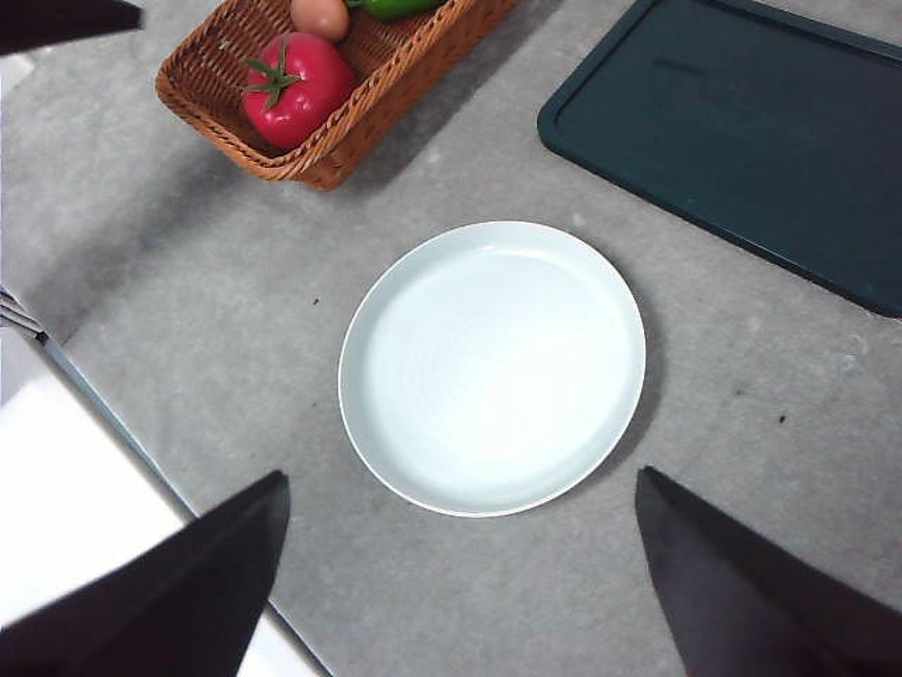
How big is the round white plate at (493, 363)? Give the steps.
True span ≈ 18.3 cm
Opposite edges: (338, 368), (643, 368)
Apparent span = 643 - 338 = 305 px
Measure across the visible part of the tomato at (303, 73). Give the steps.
True span ≈ 8.1 cm
Opposite edges: (251, 122), (332, 47)
Apparent span = √((332 - 251)² + (122 - 47)²) = 110 px
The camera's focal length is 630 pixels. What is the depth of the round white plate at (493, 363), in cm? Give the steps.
Distance = focal length · true span / apparent span = 630 · 18.3 / 305 = 37.8 cm
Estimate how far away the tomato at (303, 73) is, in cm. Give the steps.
Distance = focal length · true span / apparent span = 630 · 8.1 / 110 = 46.4 cm
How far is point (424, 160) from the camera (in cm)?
47.2
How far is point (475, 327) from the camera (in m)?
0.399
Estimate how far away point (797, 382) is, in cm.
33.6
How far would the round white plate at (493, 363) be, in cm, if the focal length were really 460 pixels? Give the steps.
Distance = focal length · true span / apparent span = 460 · 18.3 / 305 = 27.6 cm
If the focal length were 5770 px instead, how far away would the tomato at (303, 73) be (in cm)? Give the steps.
Distance = focal length · true span / apparent span = 5770 · 8.1 / 110 = 424.9 cm
